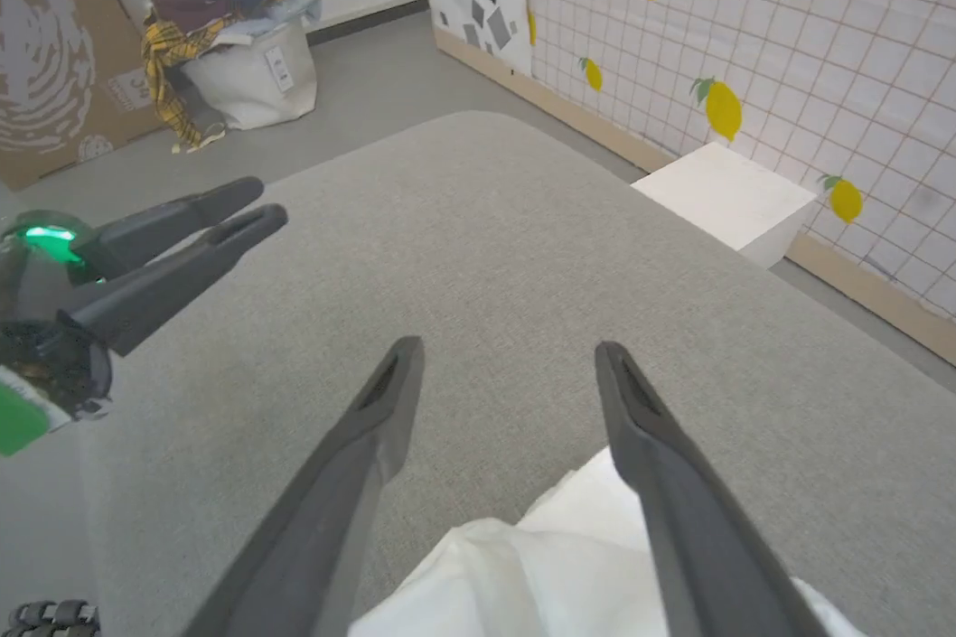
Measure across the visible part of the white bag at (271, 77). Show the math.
Real span ≈ 34.8 cm
Edges: (207, 102), (312, 62)
Apparent span = √((312 − 207)² + (102 − 62)²) = 112 px
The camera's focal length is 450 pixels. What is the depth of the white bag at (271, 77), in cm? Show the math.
Depth = focal length × real span / apparent span = 450 × 34.8 / 112 = 139.8 cm
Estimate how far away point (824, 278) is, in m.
0.796
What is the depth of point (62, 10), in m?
1.144
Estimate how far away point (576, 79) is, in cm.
109.6
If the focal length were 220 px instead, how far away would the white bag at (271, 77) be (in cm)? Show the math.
Depth = focal length × real span / apparent span = 220 × 34.8 / 112 = 68.4 cm
